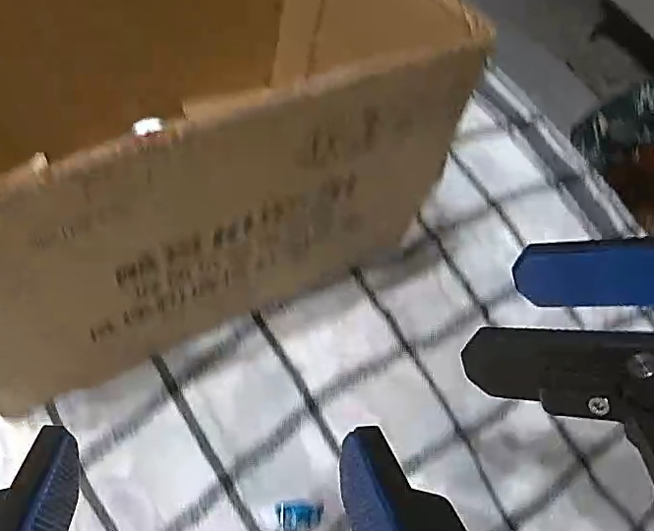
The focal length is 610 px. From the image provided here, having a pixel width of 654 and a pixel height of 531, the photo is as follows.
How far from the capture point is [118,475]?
251mm

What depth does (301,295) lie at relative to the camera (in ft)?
1.054

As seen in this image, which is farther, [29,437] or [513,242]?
[513,242]

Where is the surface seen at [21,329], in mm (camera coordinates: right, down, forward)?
(-107, 23, 193)

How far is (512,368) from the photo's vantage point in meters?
0.137

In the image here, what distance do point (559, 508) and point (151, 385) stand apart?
0.727ft

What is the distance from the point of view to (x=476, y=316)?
33.7cm

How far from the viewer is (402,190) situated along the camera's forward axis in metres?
0.282

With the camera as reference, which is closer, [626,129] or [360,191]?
[360,191]

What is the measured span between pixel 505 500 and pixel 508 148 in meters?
0.241

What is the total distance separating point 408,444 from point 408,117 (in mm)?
157

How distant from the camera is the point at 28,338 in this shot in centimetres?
20.0

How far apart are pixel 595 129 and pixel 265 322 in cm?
50.4

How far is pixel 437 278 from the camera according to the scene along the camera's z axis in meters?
0.345

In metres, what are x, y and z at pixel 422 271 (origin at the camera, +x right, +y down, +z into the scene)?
(0.055, 0.003, 0.344)

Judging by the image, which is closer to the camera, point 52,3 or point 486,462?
point 52,3

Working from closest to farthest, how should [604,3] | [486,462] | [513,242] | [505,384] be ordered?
[505,384]
[486,462]
[513,242]
[604,3]

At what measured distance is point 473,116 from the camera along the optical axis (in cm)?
42.5

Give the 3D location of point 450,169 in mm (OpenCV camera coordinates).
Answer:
(83, -63, 392)

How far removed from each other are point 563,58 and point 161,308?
1.944 meters

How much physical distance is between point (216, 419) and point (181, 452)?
0.077 ft

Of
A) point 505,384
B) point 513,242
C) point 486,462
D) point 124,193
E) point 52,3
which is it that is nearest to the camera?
point 505,384

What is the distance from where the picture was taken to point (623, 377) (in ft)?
0.370
